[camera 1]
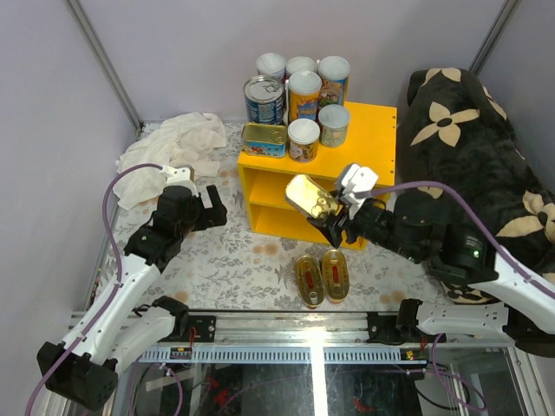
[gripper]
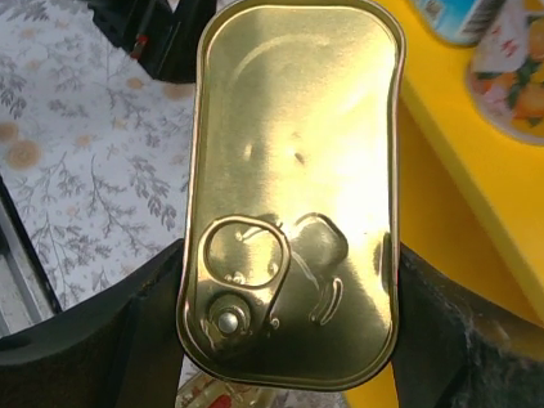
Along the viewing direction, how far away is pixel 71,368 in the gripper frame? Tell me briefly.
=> Roughly 6.5 cm.
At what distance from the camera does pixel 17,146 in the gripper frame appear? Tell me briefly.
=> Its depth is about 59.5 cm.
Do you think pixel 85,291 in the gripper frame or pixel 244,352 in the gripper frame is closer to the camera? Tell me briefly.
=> Pixel 244,352 in the gripper frame is nearer.
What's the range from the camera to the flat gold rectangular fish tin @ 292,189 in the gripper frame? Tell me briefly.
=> Somewhere near 12.4 cm.
